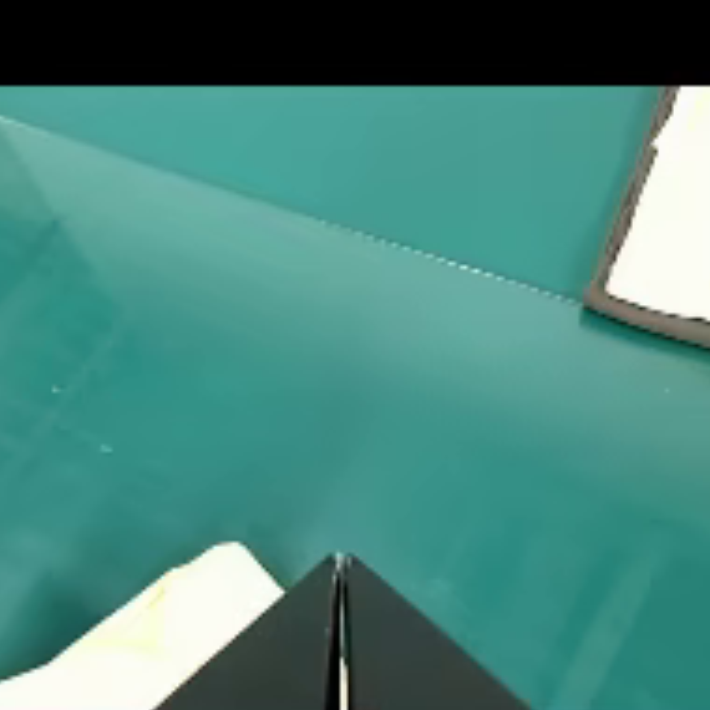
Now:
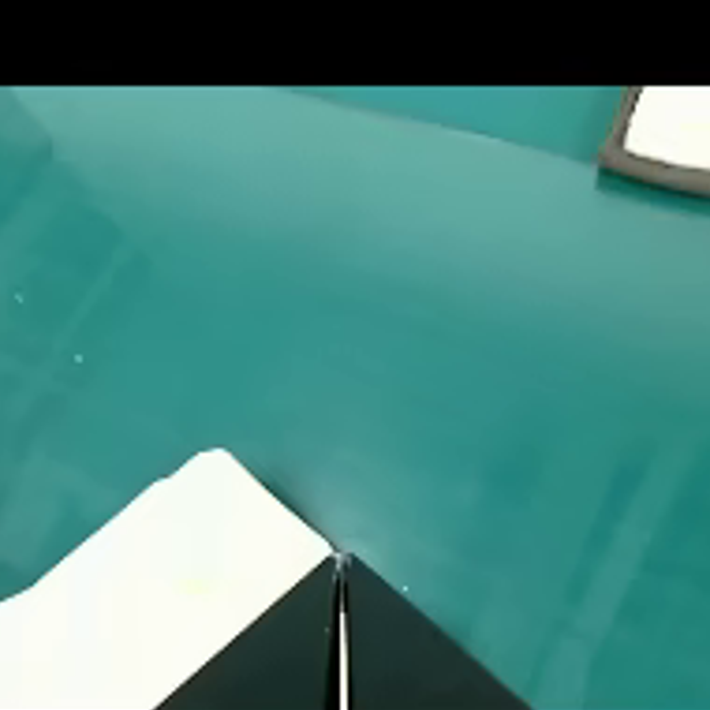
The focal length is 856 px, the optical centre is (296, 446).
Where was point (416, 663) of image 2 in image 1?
on the gripper
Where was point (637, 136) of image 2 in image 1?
[617, 282]
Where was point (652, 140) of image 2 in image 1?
[630, 286]
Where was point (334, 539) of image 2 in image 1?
hidden
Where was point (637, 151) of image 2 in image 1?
[616, 294]
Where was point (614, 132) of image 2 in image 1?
[596, 278]
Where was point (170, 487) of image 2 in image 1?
[187, 568]
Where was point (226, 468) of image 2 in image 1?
[239, 554]
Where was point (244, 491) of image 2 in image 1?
[256, 575]
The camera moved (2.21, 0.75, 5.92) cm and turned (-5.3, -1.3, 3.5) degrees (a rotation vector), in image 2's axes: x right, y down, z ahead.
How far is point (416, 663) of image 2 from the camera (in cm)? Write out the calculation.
In image 1: it moves with the camera, so can't triangulate
Depth ≈ 11.6 cm
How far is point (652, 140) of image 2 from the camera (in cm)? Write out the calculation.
In image 1: (630, 286)
Lens distortion: small
Corrected for the turn = (630, 286) rotated by (5.3, 1.3, -3.5) degrees = (647, 179)
Disparity in y = 179 − 140 = 39 px
Pixels from centre = 179 − 446 = -267 px
Depth = (focal length × move down − pixels from centre × move ahead) / disparity = (856 × 0.75 − (-267) × 5.92) / 39 = (642 − (-1580.64)) / 39 = 2222.64 / 39 = 57.0 cm
